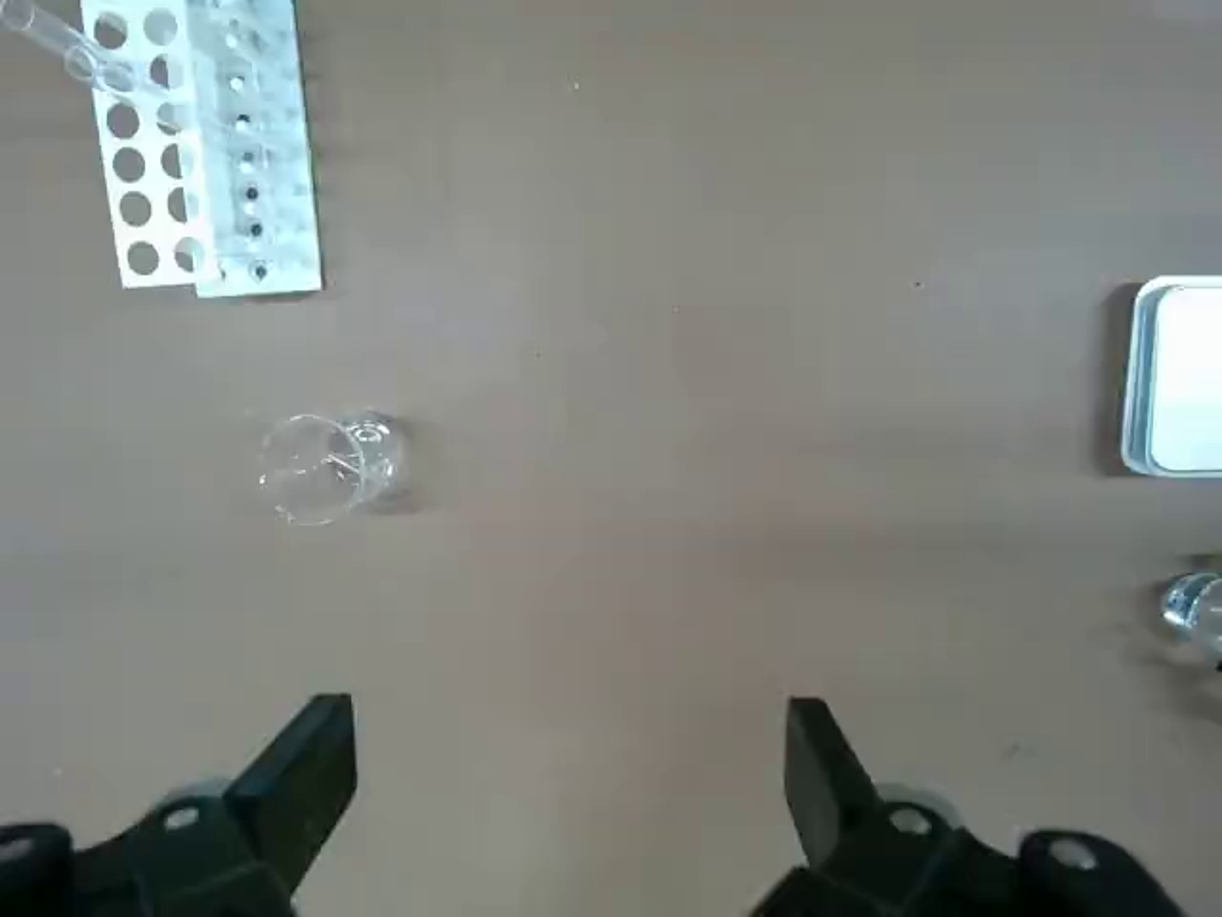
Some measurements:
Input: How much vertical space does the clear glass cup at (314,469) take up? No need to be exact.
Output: 15 mm
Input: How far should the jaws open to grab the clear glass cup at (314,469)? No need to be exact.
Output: 85 mm
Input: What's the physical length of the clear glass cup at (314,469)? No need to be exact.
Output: 128 mm
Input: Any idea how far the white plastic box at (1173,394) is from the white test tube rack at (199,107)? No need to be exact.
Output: 719 mm
